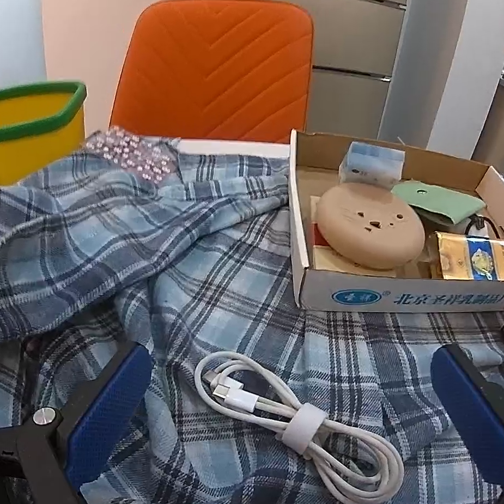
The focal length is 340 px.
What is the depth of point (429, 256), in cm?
24.7
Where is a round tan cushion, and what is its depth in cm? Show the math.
Location: (364, 222)
Edges: (319, 200), (421, 251)
Size in pixels = sqrt((421 - 319)^2 + (251 - 200)^2) = 114 px
Physical size ≈ 7.8 cm
Depth = focal length * physical size / size in pixels = 340 * 7.8 / 114 = 23.3 cm
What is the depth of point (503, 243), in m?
0.239
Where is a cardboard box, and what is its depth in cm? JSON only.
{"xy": [315, 153], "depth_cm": 32.8}
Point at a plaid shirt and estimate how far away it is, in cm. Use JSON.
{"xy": [70, 284], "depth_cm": 15.1}
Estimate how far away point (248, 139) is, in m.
0.554
